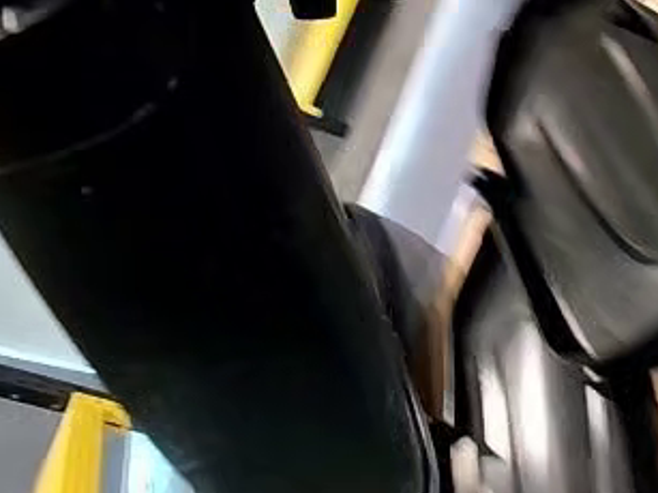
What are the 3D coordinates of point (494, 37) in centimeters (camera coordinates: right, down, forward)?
(13.7, -17.6, 52.4)

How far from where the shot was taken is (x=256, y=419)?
82 millimetres

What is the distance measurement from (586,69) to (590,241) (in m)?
0.11

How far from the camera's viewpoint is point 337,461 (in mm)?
90

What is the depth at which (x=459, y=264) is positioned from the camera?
1.715 ft

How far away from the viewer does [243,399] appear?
8.0cm

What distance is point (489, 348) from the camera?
1.472ft

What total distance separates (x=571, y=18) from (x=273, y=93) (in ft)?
1.35

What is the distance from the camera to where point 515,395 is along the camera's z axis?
1.371 ft

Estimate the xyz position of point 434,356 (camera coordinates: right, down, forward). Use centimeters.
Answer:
(7.9, 8.1, 50.4)

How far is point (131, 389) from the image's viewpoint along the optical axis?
7.8cm

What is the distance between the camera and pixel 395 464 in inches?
3.85

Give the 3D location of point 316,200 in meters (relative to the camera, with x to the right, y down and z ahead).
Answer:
(-0.002, -0.006, 0.073)

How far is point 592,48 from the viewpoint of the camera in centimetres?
39.4
